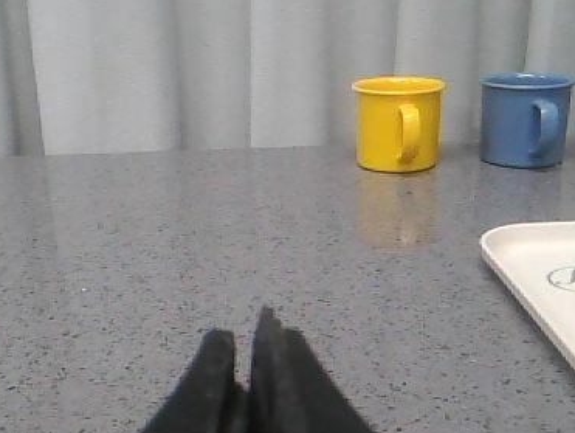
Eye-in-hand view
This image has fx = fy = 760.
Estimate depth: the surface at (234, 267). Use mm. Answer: 440 mm.
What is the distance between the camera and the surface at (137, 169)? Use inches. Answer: 26.2 in.
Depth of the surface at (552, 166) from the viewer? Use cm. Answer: 63.2 cm.
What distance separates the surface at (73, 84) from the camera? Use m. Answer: 0.696 m.
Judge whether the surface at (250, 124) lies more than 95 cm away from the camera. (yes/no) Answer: No.
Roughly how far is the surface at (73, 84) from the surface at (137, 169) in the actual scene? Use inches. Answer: 4.3 in.
